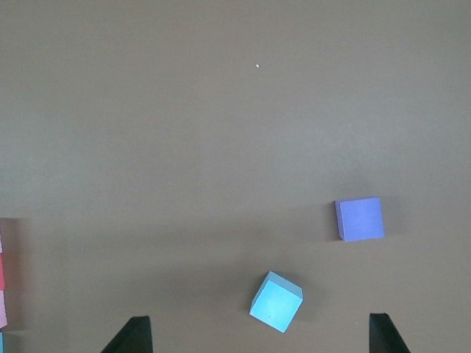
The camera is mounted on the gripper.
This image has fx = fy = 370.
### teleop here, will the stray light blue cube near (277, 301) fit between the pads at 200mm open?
Yes

